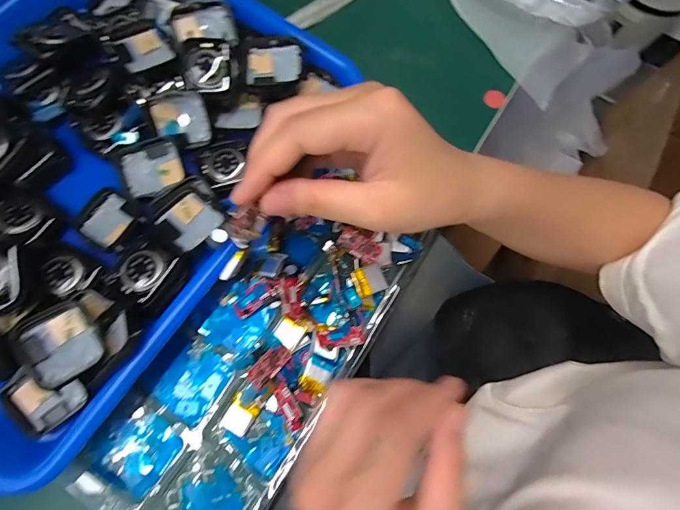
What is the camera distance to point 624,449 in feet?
0.66

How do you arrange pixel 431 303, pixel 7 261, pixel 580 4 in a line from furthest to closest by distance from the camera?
1. pixel 431 303
2. pixel 580 4
3. pixel 7 261

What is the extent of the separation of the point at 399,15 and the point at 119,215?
28.5cm

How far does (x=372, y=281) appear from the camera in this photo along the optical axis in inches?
10.14

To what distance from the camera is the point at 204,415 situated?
24.0cm

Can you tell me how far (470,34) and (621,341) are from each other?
0.28 metres

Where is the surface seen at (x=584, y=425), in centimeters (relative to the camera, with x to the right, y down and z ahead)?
(15.1, 10.6, 24.6)

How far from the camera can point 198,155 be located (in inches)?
10.31

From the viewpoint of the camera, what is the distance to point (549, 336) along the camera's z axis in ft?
1.16

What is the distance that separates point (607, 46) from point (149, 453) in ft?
3.20

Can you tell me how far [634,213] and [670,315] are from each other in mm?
75

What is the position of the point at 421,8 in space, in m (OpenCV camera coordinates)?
(0.070, -0.211, 0.335)

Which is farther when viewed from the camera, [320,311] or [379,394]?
[320,311]

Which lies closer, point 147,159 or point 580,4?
point 147,159

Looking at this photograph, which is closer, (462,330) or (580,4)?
(580,4)

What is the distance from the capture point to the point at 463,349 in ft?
1.23

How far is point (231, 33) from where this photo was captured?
0.27 metres

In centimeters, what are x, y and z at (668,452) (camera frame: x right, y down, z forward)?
(15.1, 9.1, 18.4)

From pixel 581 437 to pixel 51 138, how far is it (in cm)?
38.4

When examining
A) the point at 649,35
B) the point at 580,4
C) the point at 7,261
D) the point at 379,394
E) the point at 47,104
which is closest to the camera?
the point at 379,394

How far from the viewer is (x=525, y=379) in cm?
34.0

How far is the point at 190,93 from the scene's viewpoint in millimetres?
253

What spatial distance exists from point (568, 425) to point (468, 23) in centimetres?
31.7
